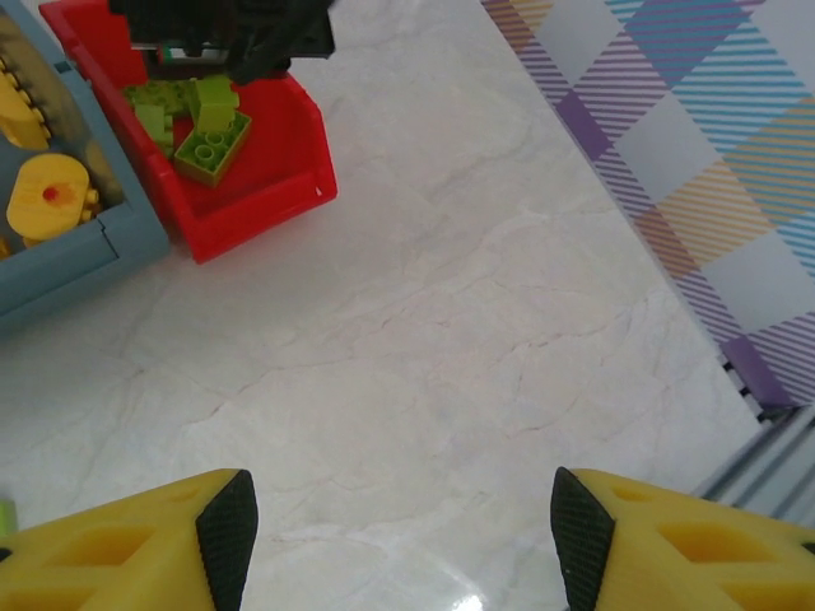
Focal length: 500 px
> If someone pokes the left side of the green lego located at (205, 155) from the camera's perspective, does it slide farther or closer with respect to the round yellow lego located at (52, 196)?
Farther
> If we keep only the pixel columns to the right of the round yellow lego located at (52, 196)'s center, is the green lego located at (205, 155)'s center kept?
Yes
